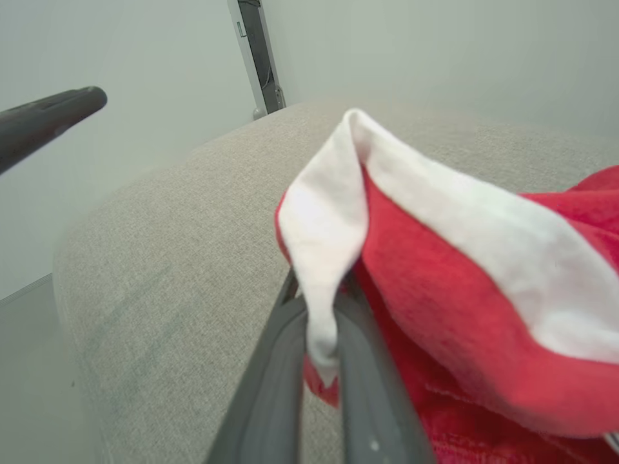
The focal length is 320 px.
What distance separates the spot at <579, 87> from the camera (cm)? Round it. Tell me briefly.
From where the picture was taken, the spot at <579, 87> is about 52 cm away.
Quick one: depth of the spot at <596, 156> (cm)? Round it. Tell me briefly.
The camera sees the spot at <596, 156> at a depth of 30 cm.
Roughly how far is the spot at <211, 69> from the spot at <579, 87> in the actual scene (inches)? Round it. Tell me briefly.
distance from the spot at <211, 69> to the spot at <579, 87> is roughly 31 in
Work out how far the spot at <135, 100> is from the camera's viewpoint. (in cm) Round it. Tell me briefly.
The distance between the lens and the spot at <135, 100> is 72 cm.
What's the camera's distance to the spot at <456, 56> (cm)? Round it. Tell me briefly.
The depth of the spot at <456, 56> is 64 cm.
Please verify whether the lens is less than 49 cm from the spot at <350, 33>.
No
